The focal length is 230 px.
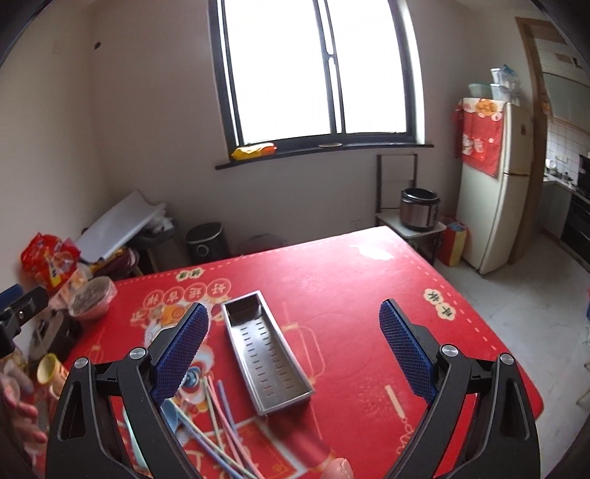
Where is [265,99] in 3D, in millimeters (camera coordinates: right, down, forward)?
(-176, -871, 1227)

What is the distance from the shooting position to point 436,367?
0.212ft

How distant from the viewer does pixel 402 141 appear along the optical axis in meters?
1.472

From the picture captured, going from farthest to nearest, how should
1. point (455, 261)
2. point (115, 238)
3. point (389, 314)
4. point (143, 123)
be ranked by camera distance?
point (455, 261)
point (143, 123)
point (115, 238)
point (389, 314)

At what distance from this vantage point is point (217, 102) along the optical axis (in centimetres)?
107.3

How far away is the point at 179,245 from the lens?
4.346 feet

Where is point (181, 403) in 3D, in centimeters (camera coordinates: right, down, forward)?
(-21.1, 30.5, 30.5)

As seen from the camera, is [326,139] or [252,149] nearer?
[252,149]

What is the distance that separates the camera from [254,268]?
671mm

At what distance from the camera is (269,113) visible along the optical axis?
4.184 feet

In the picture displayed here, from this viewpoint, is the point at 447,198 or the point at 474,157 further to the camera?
the point at 447,198

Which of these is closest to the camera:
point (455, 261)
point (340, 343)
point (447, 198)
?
point (340, 343)

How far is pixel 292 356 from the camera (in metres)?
0.359

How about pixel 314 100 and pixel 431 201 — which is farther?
pixel 314 100

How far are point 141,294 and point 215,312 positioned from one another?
303mm

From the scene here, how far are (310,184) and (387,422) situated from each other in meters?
1.307

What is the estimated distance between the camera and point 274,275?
62.8cm

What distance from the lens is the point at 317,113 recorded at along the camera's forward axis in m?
1.335

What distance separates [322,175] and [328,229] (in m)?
0.388

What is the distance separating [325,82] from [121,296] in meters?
1.583

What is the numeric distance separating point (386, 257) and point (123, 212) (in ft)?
4.248

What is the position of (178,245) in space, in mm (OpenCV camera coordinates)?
(-740, 32, 1321)

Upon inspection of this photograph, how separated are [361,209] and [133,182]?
5.034 ft
